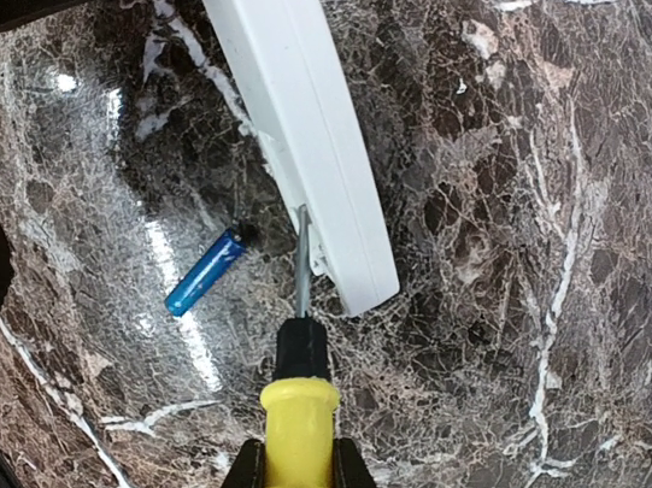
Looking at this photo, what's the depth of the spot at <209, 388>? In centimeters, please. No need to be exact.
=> 17 cm
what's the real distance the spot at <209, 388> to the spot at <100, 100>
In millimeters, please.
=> 135 mm
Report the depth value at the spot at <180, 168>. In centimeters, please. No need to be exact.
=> 15 cm
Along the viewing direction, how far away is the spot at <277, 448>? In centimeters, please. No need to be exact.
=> 8 cm
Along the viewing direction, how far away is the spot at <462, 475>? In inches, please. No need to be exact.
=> 7 in
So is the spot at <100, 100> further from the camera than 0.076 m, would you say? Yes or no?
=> yes
